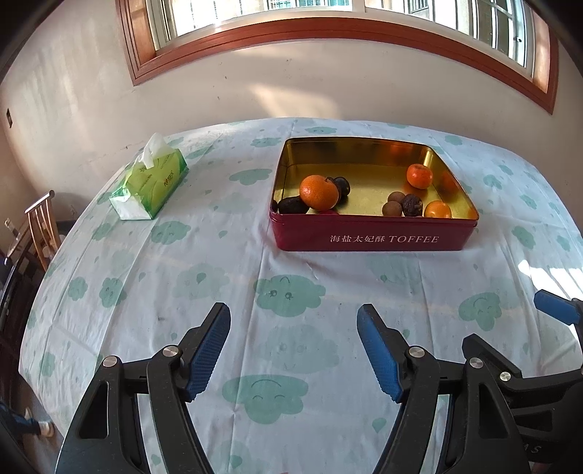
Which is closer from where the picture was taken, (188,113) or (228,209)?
(228,209)

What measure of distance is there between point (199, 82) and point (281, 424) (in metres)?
0.810

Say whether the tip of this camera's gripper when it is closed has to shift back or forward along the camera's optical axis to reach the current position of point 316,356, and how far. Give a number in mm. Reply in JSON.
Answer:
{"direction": "forward", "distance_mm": 40}

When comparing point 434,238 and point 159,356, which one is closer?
point 159,356

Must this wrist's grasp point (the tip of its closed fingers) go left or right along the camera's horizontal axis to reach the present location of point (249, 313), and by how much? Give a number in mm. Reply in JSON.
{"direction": "left", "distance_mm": 40}

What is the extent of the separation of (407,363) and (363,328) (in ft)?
0.121

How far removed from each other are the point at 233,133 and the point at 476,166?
55.9 cm

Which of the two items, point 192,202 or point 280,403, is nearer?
point 280,403

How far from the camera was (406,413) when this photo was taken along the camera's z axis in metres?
0.044

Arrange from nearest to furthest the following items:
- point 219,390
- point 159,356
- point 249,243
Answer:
1. point 159,356
2. point 219,390
3. point 249,243

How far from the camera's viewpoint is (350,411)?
13.7cm

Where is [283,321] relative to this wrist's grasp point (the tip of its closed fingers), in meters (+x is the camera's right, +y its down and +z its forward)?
(-0.008, 0.032, 0.063)

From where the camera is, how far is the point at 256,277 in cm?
22.5

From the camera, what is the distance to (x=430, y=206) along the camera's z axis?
0.230 meters

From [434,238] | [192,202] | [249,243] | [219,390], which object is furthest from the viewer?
[192,202]

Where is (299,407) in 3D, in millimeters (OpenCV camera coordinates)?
(6, 126, 145)

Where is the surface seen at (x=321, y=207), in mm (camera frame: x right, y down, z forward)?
(30, -41, 230)

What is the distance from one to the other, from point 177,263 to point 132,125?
0.818m

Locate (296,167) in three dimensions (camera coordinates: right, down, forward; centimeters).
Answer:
(0.6, -12.6, 34.3)

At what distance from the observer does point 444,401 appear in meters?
0.125

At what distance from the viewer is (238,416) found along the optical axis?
0.140m

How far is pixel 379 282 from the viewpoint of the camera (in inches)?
8.18

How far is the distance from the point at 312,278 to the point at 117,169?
1148mm

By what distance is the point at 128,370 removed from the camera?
59 mm

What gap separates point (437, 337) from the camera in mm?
164

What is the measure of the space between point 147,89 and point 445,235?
927 millimetres

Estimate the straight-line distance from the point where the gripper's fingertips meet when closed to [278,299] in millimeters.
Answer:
80
